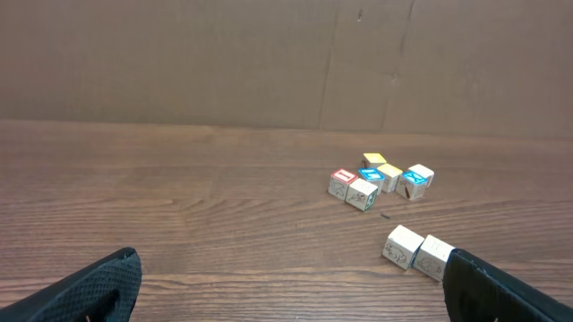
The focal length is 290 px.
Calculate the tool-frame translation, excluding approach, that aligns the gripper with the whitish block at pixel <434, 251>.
15.4 cm right, 14.5 cm down.
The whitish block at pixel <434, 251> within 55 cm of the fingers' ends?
Yes.
